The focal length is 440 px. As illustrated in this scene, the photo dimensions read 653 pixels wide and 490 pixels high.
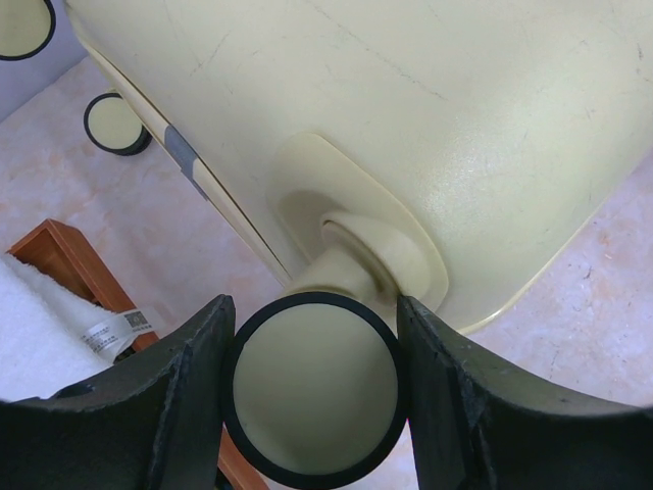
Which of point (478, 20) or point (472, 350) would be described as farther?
point (478, 20)

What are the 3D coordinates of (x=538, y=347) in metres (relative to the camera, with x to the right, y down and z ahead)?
(0.190, 0.092, 0.399)

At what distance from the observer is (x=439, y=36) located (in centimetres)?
15.0

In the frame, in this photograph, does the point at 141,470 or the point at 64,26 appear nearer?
the point at 141,470

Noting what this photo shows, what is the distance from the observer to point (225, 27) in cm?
16.1

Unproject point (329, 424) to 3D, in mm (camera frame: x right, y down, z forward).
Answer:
(1, 51, 124)

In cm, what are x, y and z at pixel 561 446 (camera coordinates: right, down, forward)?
(2.7, 2.3, 5.0)

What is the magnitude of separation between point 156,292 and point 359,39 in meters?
0.34

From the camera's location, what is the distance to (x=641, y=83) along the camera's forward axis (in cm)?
15.7

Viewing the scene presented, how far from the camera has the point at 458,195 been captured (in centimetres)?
14.2

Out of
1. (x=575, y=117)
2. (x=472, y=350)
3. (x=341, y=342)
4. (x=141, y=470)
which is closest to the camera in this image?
(x=141, y=470)

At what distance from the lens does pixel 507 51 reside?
14.9 cm

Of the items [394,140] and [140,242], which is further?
[140,242]

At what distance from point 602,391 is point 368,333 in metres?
0.36

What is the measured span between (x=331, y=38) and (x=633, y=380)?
405 millimetres

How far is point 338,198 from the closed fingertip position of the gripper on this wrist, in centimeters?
3.6

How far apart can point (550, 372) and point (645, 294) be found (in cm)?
11.3

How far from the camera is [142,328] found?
0.36 meters

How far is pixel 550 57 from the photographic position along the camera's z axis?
0.15 m

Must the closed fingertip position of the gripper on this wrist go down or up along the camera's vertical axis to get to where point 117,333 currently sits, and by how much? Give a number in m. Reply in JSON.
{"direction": "down", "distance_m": 0.050}

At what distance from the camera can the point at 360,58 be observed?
0.15m

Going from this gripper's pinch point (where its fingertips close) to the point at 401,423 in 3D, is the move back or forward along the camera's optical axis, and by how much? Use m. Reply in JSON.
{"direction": "back", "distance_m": 0.025}

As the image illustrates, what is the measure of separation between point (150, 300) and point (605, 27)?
39.9 cm

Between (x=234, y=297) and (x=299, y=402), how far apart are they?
30.3cm

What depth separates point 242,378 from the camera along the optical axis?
0.12m

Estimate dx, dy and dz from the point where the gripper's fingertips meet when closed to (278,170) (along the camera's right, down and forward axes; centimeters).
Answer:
(-1.4, -4.6, 1.2)

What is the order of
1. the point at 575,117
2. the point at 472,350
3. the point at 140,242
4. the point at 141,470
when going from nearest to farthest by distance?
the point at 141,470 < the point at 472,350 < the point at 575,117 < the point at 140,242
